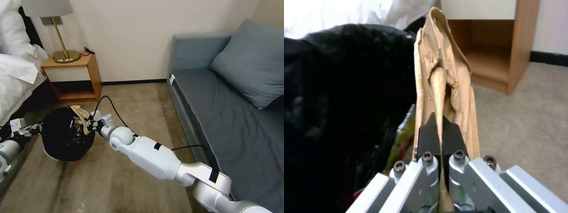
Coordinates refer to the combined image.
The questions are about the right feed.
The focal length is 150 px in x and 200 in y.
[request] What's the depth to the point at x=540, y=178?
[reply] around 45.0 cm
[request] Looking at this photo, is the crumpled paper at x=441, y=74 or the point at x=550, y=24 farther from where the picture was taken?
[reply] the point at x=550, y=24
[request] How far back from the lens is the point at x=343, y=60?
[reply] around 22.1 cm
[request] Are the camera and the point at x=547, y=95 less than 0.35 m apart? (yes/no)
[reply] no
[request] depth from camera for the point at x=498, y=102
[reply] around 70.7 cm
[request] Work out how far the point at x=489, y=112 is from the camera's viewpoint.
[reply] around 67.5 cm
